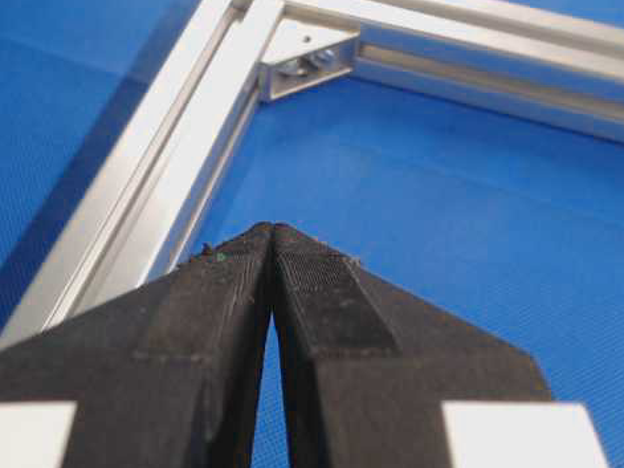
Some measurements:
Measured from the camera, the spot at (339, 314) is 9 centimeters away.
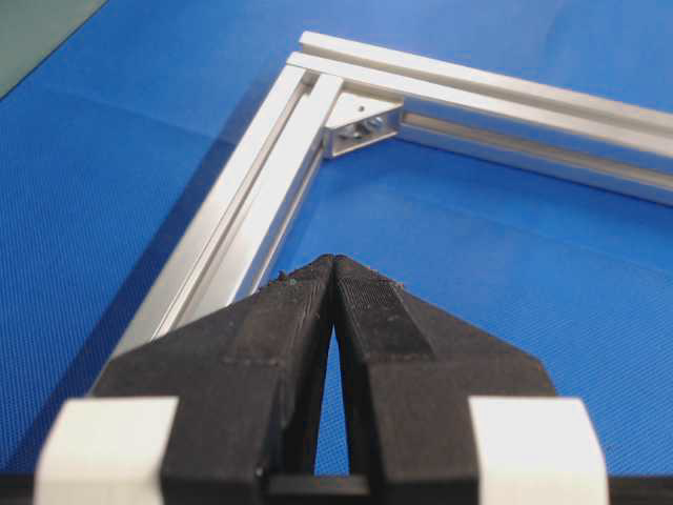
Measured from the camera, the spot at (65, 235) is 28 centimeters away.
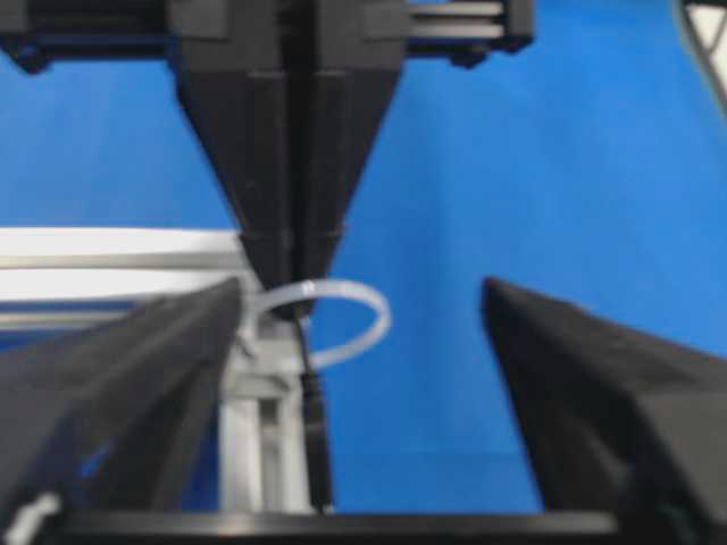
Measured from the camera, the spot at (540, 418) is 13 centimeters away.
